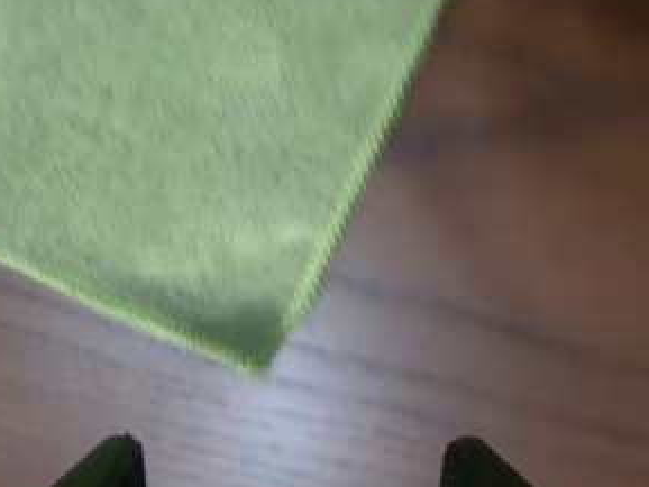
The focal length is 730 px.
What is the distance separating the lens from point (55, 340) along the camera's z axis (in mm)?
211

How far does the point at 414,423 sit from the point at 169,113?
10.4 cm

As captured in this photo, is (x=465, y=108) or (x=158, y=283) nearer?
(x=465, y=108)

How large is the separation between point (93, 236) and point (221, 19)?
6.9 centimetres

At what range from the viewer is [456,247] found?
18.2 centimetres

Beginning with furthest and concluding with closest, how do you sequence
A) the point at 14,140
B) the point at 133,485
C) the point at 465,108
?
the point at 14,140
the point at 465,108
the point at 133,485

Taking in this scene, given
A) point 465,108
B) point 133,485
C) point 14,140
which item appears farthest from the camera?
point 14,140

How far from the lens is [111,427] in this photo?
8.54 inches

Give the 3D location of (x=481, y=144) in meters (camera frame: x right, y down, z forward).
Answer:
(0.037, -0.023, 0.173)

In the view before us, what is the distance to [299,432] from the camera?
206 millimetres

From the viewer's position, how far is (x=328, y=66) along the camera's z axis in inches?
6.83

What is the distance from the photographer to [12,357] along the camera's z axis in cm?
21.5

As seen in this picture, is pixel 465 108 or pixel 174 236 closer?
pixel 465 108

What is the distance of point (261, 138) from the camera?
18.1cm

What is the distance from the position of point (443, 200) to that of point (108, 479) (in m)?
0.120

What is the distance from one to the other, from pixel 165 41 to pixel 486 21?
0.077 m

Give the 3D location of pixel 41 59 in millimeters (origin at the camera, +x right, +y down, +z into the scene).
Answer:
(-74, -48, 184)

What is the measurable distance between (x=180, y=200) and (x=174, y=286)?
0.081 feet

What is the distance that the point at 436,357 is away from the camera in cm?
19.1

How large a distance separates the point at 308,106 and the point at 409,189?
32 mm

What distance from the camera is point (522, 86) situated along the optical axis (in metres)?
0.168

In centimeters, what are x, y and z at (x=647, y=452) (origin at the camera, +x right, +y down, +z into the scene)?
(8.2, 5.3, 18.9)
